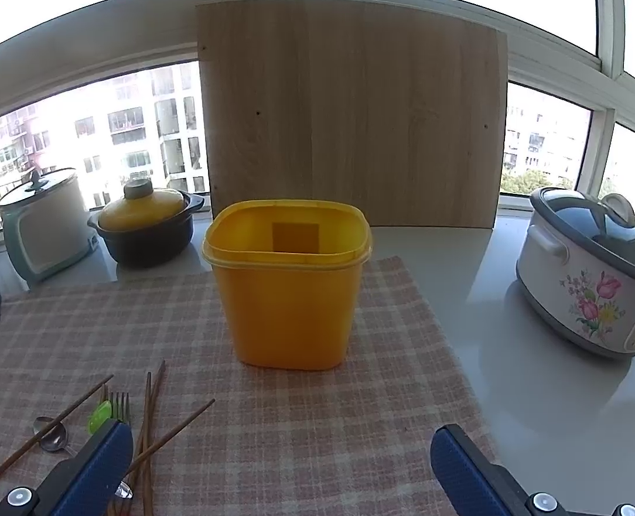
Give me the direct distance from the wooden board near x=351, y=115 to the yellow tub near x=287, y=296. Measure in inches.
~15.6 in
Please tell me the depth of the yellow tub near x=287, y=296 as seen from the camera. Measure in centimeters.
~29.6 cm
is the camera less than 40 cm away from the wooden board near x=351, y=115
no
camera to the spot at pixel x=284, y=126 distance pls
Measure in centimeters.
~56.5 cm
